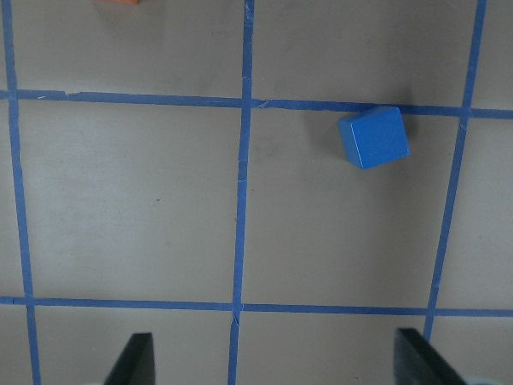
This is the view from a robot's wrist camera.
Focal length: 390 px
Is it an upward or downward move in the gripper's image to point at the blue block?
Up.
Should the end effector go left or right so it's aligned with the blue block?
Right.
